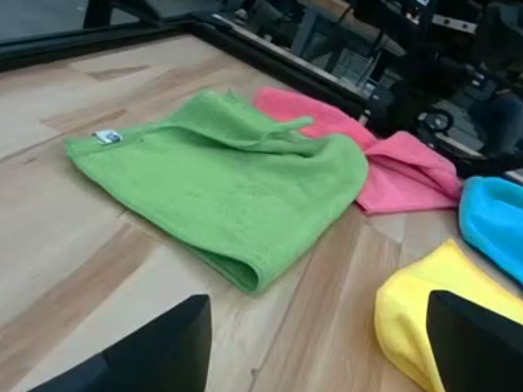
Input: Which way and how far, on each of its three axes, should the hand travel to reach the small white tag at x=107, y=136? A rough figure will do. Spell it out.
Output: one hundred forty-seven millimetres left; two millimetres up; two hundred eighty-two millimetres forward
Input: Where does the green towel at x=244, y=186 sit laterally compared with the fingertips? A rough figure will do. Spell it out.
Output: thirty-eight millimetres left
Input: Camera distance of the green towel? A rough figure will do. Spell it out.
Output: four hundred seven millimetres
